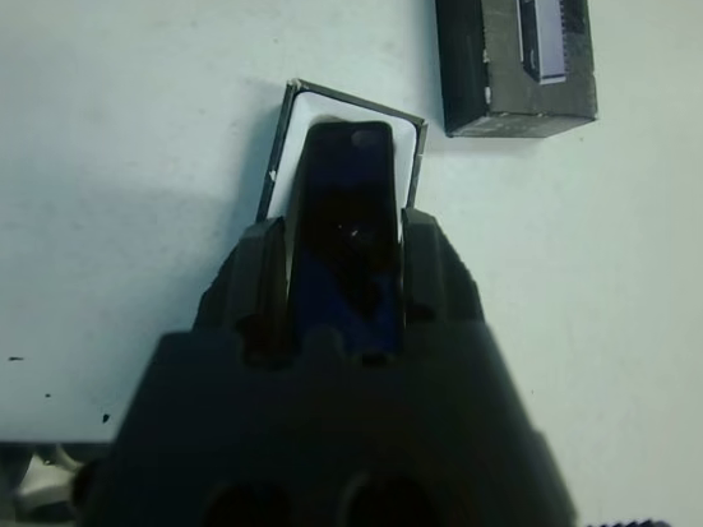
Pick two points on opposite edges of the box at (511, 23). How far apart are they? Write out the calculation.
Real size: about 6.0 cm
Endpoints: (438, 29), (588, 18)
Size in the image = sqrt((588 - 438)^2 + (29 - 18)^2) = 150 px
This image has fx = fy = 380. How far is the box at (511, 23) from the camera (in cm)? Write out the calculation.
Distance = focal length * real size / size in the image = 380 * 6.0 / 150 = 15.2 cm
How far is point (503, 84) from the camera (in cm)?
13.8
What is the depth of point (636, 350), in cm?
19.0
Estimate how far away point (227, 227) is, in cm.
13.3
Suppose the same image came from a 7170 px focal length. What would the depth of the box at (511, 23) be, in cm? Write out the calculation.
Distance = focal length * real size / size in the image = 7170 * 6.0 / 150 = 286.8 cm
